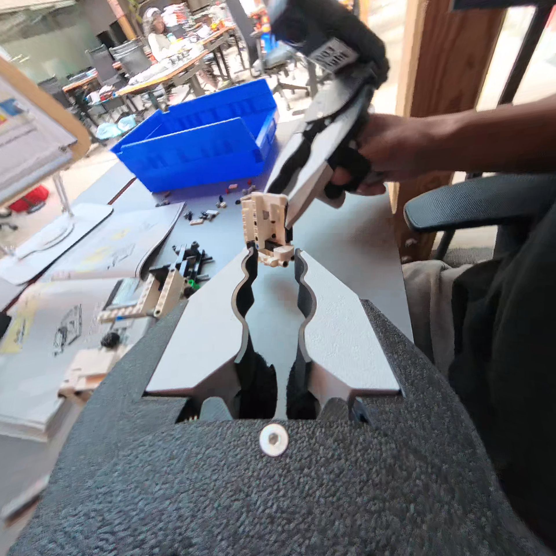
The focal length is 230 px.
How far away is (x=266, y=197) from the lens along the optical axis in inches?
8.43

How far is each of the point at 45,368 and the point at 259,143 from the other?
17.38 inches

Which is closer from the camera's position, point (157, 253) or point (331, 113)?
point (331, 113)

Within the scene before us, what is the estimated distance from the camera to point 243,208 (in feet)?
0.746

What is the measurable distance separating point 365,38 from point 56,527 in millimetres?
320

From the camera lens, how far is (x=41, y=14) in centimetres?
426.8

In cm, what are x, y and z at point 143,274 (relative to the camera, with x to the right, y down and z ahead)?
(-20.2, -0.5, 34.9)

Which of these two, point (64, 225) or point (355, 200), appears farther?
point (64, 225)

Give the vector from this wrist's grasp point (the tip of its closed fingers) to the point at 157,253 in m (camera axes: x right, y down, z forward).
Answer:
(-0.192, -0.025, 0.219)

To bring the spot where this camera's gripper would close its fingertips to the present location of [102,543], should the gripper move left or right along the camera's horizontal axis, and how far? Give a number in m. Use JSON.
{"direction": "left", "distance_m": 0.028}

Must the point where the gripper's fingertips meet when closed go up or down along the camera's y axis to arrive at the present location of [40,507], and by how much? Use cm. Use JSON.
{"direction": "down", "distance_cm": 5.8}

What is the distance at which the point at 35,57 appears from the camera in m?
4.246

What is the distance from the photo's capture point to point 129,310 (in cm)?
21.5

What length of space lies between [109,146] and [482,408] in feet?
17.296

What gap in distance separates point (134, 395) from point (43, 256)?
22.67 inches

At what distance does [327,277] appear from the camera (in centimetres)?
10.9

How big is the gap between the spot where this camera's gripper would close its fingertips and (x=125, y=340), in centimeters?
14.8

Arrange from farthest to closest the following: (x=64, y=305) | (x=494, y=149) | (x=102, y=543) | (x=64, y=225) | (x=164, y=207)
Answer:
(x=64, y=225)
(x=164, y=207)
(x=64, y=305)
(x=494, y=149)
(x=102, y=543)

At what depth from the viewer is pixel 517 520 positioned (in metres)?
0.203

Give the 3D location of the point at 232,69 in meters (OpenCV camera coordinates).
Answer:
(-0.855, -3.950, 4.429)

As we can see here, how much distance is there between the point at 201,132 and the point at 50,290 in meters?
0.333

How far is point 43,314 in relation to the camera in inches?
12.49

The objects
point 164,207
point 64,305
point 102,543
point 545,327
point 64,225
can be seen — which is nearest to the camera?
point 102,543

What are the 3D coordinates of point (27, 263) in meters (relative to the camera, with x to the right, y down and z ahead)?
(-0.483, -0.027, 0.450)

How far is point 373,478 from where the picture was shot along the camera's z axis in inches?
1.75

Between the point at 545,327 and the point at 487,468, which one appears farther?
the point at 545,327

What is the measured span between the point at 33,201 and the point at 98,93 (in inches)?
66.71
